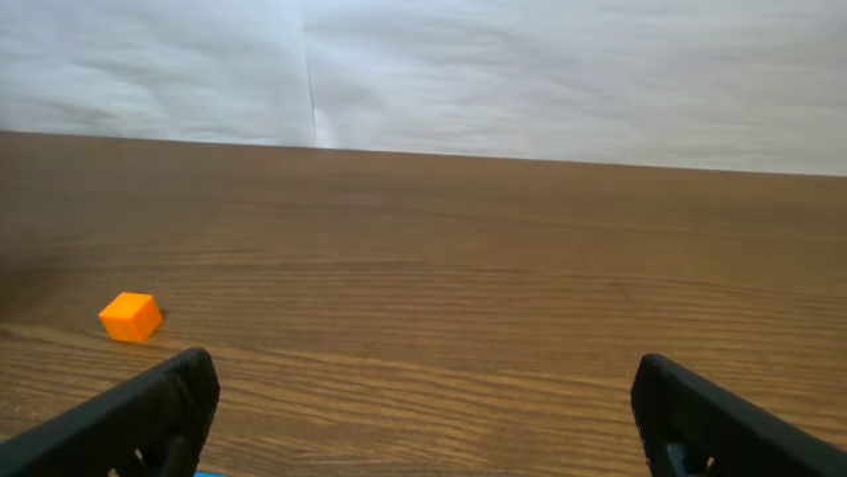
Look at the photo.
Question: Is the small orange cube still farther away than 8.9 inches along the line the tool tip is pointing? (yes/no)
Answer: No.

Question: Which way should I jog the tool to line it up with the small orange cube, left or right?
Answer: Left.

